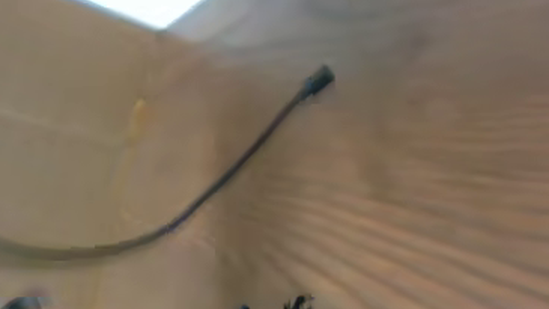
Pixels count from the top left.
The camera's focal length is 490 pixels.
Operator: Depth of point 14,273 from the viewer?
a) 782 millimeters
b) 1668 millimeters
Robot: a
Operator: For point 151,104 and point 397,14, which is farther from the camera?
a) point 151,104
b) point 397,14
Robot: a
Operator: Estimate how far point 442,14 lies from point 151,104 in the physical scene.
a) 1664 millimeters
b) 1004 millimeters
c) 606 millimeters
d) 366 millimeters
Robot: c
Operator: Estimate the distance from the camera to point 442,14.
a) 581 millimeters
b) 304 millimeters
c) 1113 millimeters
d) 2129 millimeters
Robot: b
Operator: What's the z-distance of point 349,109 from the camera?
a) 711 millimeters
b) 358 millimeters
Robot: b
Operator: How far away from the viewer does point 465,109 sit?
a) 271 millimeters
b) 133 millimeters
Robot: a
Operator: How far apart, point to point, are point 106,48 and point 465,109?
a) 1887 millimeters
b) 728 millimeters
c) 452 millimeters
d) 1172 millimeters
Robot: b
